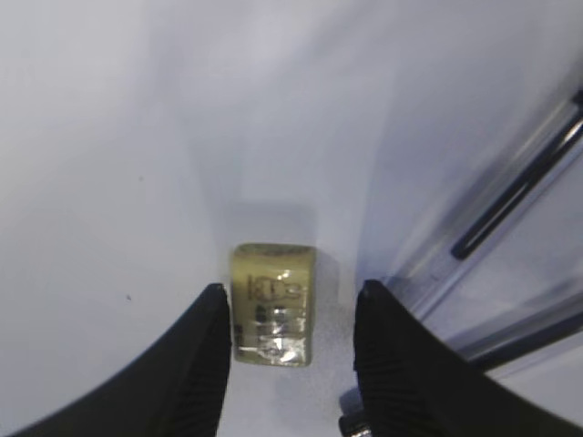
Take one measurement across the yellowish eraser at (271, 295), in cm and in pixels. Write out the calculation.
Real span ≈ 3.3 cm
Endpoints: (269, 365), (273, 244)
Apparent span = sqrt((273 - 269)^2 + (365 - 244)^2) = 121 px
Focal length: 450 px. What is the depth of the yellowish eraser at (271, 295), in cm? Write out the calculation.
Distance = focal length * real span / apparent span = 450 * 3.3 / 121 = 12.3 cm
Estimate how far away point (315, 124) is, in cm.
11.1
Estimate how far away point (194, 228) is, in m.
0.126
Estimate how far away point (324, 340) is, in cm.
13.7
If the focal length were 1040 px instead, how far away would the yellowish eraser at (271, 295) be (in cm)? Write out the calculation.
Distance = focal length * real span / apparent span = 1040 * 3.3 / 121 = 28.4 cm
